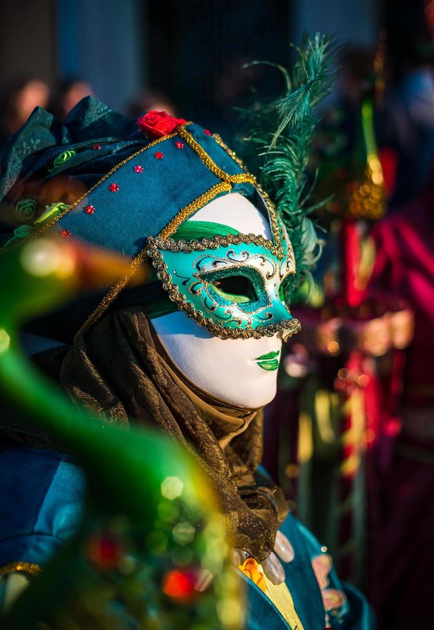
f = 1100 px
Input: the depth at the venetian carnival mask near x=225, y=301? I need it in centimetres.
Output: 108.7 cm.
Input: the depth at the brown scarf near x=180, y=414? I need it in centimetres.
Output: 107.8 cm.
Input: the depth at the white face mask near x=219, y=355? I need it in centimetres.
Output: 109.2 cm.
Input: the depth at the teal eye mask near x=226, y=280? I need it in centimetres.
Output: 110.9 cm.
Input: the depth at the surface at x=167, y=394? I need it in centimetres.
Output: 107.9 cm.
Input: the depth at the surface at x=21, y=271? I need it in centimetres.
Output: 83.3 cm.
